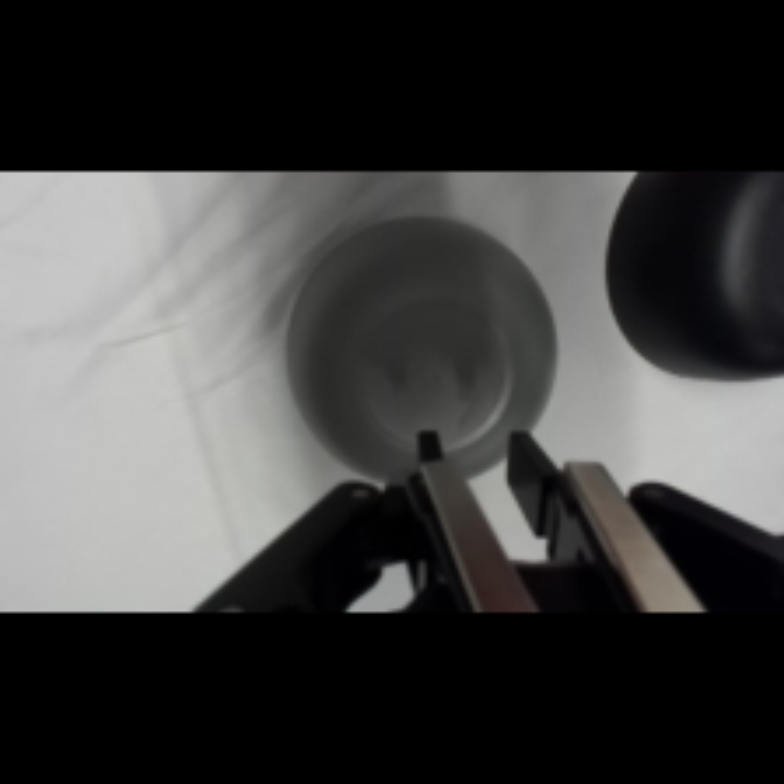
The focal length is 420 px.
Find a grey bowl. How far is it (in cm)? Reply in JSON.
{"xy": [404, 330], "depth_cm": 21.6}
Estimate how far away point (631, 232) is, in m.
0.266
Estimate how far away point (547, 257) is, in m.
0.277
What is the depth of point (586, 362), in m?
0.297
